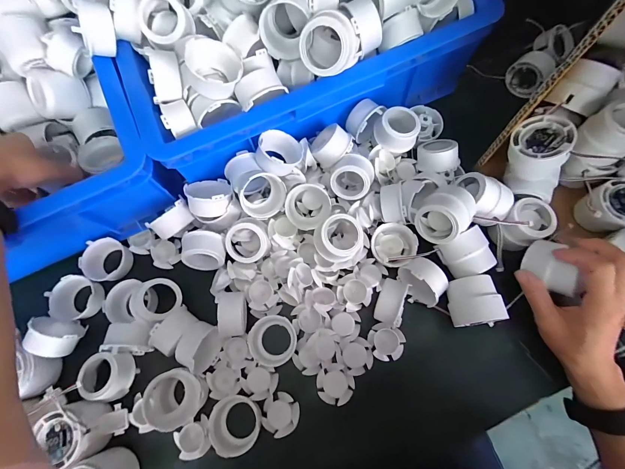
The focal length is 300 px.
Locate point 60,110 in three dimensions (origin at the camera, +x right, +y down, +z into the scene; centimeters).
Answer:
(-32.2, -15.8, 38.1)

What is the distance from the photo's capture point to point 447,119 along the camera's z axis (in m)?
0.503

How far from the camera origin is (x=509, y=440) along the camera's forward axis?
3.349ft

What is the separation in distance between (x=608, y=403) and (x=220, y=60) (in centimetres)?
52.4

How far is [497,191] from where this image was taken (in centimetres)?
33.6

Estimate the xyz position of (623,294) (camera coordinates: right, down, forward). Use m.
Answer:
(0.292, 0.057, 0.280)

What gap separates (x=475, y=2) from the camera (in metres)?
0.339

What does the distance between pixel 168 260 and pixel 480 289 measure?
0.378 metres

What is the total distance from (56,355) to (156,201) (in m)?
0.204

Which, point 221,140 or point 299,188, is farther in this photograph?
point 299,188

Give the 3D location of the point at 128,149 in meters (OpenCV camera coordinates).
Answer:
(-0.186, -0.086, 0.303)

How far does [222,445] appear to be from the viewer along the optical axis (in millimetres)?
309

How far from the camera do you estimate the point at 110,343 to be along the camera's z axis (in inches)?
12.94

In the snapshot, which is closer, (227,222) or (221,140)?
(221,140)

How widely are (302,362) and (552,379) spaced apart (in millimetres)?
276

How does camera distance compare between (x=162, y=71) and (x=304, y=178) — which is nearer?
(x=162, y=71)

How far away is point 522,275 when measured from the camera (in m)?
0.322

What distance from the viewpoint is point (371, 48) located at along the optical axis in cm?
31.4

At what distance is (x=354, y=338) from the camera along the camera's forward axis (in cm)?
34.9

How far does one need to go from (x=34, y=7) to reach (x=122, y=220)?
0.284 metres

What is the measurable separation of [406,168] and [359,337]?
8.88 inches
